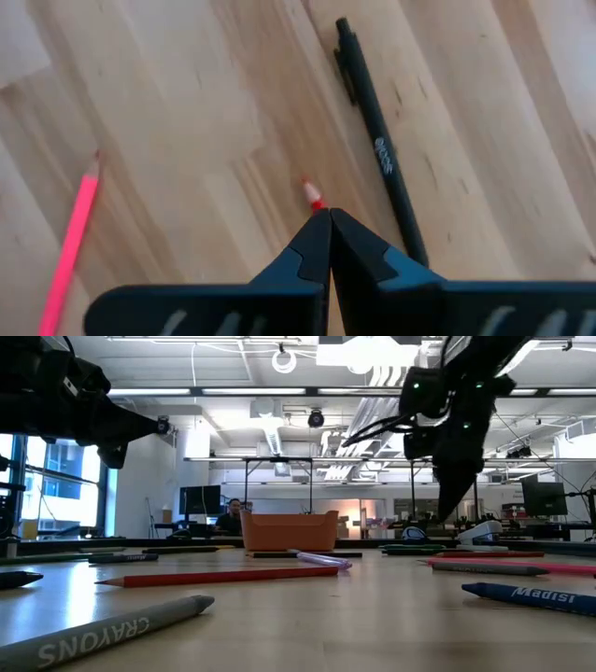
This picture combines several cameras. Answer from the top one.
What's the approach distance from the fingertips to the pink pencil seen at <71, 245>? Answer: 43 mm.
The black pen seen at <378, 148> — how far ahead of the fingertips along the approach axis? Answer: 55 mm.
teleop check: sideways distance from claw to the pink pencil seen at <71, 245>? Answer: Left: 138 mm.
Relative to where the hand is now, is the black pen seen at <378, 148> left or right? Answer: Right.
